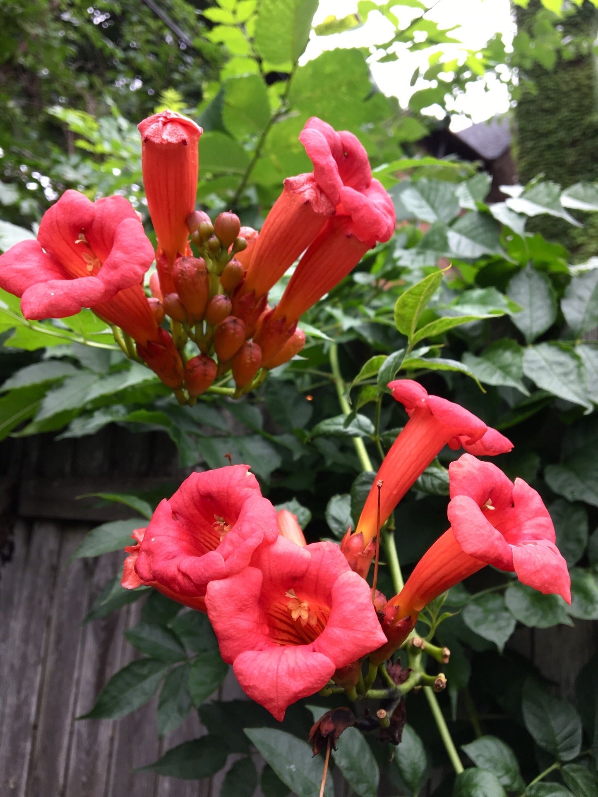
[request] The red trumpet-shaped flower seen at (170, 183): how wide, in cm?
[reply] Somewhere near 1.9 cm.
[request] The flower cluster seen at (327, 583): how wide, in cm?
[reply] Somewhere near 12.8 cm.
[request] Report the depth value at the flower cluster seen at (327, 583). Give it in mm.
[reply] 195 mm, roughly.
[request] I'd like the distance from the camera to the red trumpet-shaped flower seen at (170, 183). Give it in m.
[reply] 0.249 m from the camera.
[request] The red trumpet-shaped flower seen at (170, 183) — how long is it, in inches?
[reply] Approximately 2.6 in.
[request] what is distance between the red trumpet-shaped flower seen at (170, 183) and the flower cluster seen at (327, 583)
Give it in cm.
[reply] Around 15.4 cm, point to point.
